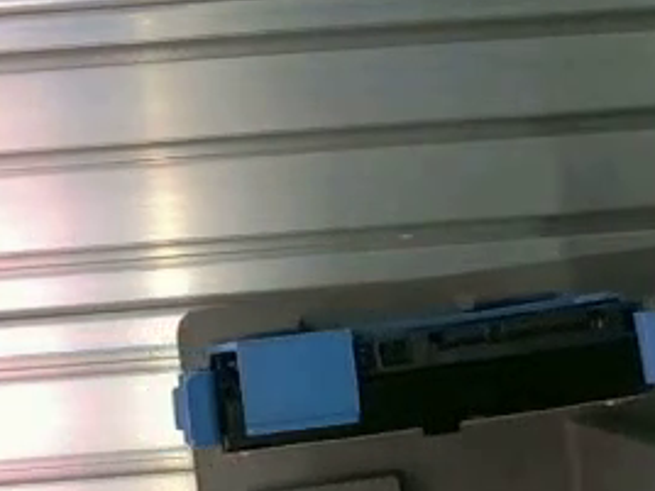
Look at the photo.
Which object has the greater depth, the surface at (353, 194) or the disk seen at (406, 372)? surface at (353, 194)
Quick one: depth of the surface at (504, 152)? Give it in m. 0.38
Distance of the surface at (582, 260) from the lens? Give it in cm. 38
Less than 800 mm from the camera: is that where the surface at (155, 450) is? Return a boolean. true
